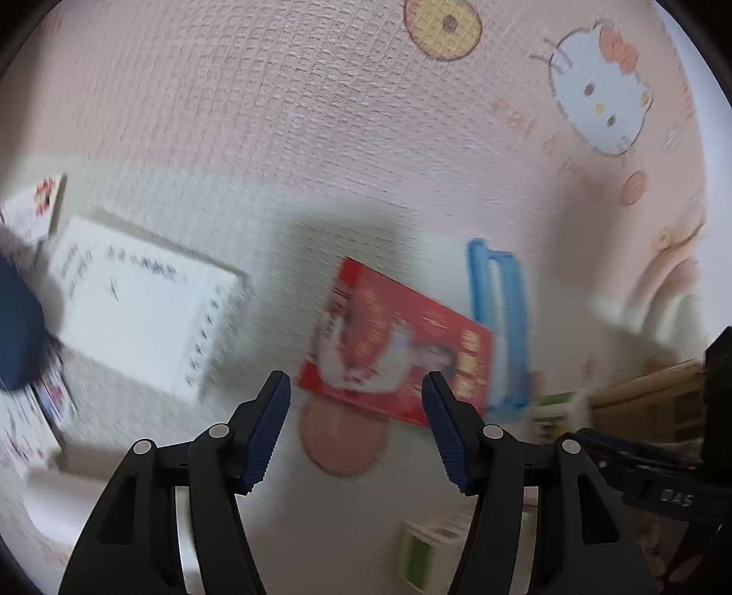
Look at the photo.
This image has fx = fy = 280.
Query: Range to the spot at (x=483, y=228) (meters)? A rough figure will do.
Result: Around 0.25 meters.
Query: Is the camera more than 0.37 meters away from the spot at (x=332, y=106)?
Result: No.
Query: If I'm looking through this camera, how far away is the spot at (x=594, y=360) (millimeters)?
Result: Around 328 millimeters.
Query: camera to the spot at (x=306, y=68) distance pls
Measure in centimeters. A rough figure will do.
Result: Around 13 centimeters.
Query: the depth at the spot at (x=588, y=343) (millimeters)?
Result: Around 328 millimeters.
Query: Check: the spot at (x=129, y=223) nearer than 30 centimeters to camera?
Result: Yes.
